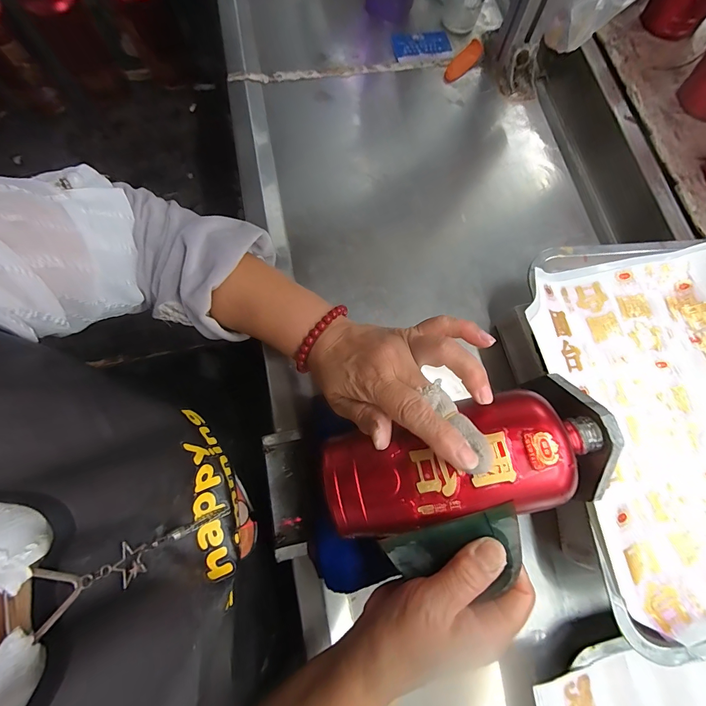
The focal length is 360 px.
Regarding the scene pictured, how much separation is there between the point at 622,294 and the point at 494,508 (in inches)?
11.11

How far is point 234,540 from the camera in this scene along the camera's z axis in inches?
9.71

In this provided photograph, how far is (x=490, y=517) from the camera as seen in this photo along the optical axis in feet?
0.745

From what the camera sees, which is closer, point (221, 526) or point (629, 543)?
point (221, 526)

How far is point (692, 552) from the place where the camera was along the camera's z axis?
29.6cm

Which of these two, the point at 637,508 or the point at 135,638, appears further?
the point at 637,508

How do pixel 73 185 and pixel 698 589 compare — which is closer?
pixel 73 185

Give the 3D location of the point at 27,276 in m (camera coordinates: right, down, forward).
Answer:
(-0.188, -0.044, 0.206)

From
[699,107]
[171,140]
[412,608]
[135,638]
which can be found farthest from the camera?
[171,140]

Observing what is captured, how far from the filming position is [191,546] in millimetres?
227

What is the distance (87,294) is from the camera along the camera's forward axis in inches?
9.95

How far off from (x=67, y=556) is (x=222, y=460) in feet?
0.372

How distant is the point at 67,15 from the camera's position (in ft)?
1.833

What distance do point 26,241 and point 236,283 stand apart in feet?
0.421

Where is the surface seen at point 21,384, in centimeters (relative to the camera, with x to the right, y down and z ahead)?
(-17.0, 1.6, 18.3)

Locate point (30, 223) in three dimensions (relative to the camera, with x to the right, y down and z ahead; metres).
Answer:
(-0.195, -0.078, 0.215)

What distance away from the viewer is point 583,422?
0.253 m

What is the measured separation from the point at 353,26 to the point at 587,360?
23.26 inches

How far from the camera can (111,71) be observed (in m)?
0.636

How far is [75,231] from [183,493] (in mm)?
190

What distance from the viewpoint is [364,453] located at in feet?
0.832

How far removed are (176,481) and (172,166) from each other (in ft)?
2.145

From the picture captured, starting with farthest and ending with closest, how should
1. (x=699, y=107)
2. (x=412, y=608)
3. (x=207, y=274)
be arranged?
(x=699, y=107), (x=207, y=274), (x=412, y=608)
